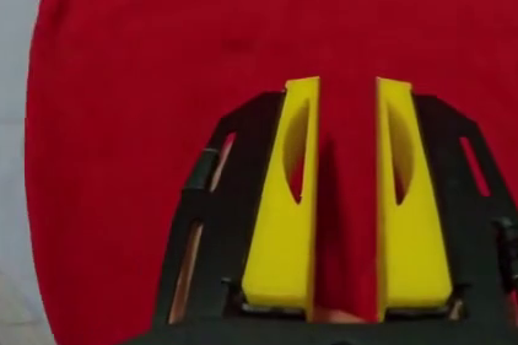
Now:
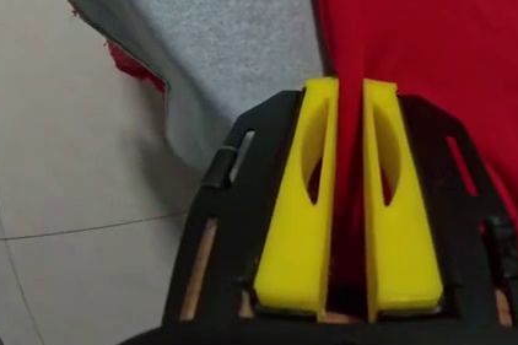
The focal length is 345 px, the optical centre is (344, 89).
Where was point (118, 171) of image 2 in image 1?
hidden
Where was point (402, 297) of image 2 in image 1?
on the gripper
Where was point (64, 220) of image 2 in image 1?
hidden
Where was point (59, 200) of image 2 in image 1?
hidden
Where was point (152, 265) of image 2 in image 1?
hidden
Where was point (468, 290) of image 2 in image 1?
on the gripper
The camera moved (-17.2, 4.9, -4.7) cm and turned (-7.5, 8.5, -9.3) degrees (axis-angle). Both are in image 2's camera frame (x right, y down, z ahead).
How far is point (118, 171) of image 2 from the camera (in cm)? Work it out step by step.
Same point in image 1: hidden, so can't triangulate
Depth by eye ≈ 73.2 cm
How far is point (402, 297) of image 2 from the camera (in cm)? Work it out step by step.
Same point in image 1: it moves with the camera, so can't triangulate
Depth by eye ≈ 6.1 cm
